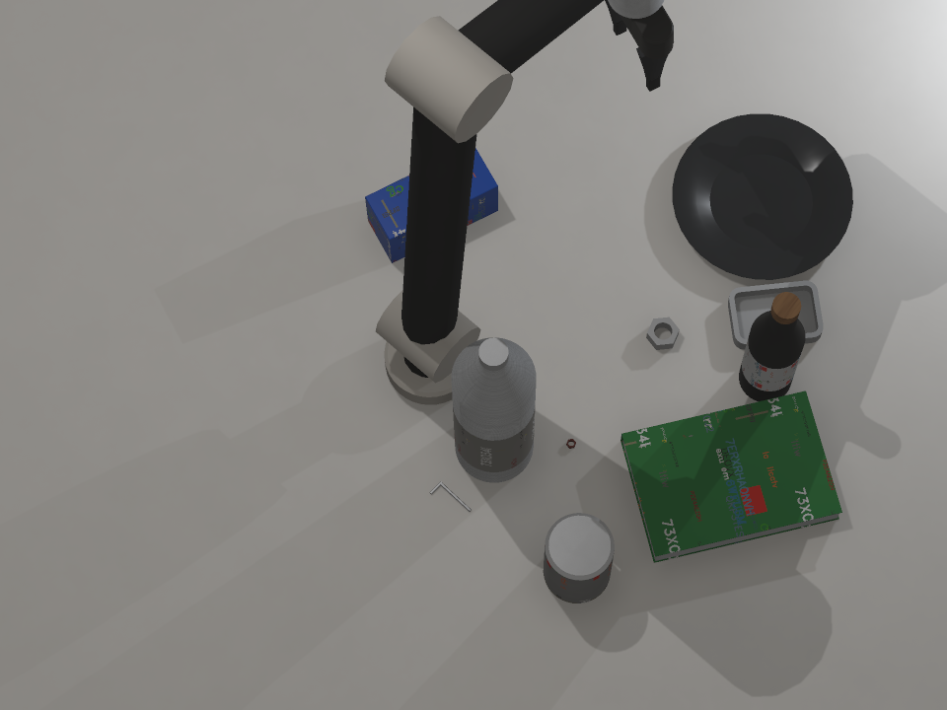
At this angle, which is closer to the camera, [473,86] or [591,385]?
[473,86]

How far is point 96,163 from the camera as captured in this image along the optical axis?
2.984 m

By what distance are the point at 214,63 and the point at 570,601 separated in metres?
0.776

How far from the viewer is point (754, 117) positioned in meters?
2.975

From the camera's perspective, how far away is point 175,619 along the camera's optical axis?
110.23 inches

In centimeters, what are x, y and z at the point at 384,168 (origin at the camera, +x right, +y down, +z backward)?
(-10.4, -21.8, -297.8)

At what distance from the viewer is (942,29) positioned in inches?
119.35

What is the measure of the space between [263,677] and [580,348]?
51.5 centimetres

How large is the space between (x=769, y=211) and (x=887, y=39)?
0.266m

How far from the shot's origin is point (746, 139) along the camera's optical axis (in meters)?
2.974

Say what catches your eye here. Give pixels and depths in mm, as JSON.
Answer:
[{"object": "can", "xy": [578, 557], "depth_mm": 2706}, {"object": "nut", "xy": [662, 342], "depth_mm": 2884}]

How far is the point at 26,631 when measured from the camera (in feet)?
9.177

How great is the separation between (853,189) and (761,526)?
1.415 feet

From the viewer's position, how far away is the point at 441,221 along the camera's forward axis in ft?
8.144

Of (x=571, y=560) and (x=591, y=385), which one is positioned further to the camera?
(x=591, y=385)

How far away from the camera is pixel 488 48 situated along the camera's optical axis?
7.495ft

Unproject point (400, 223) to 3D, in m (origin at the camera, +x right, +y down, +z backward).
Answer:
(-0.082, -0.148, -2.876)

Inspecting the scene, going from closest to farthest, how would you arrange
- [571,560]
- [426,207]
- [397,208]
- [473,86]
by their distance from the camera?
[473,86] < [426,207] < [571,560] < [397,208]
